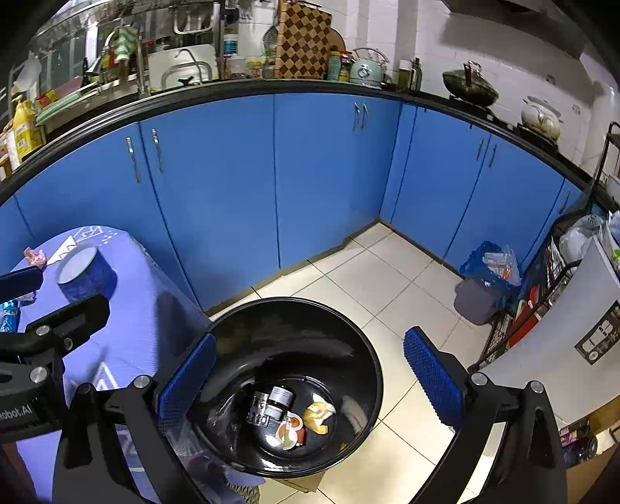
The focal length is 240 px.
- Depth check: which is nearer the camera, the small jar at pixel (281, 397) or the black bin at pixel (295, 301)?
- Going with the black bin.
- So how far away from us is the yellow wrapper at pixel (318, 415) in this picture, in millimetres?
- The depth is 374 mm.
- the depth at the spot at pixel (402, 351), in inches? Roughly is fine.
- 32 in from the camera.
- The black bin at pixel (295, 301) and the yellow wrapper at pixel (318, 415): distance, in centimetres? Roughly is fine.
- Around 24 cm.
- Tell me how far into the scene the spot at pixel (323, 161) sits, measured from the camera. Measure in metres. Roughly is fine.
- The depth is 0.81 m.
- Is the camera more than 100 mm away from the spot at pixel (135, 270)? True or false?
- True
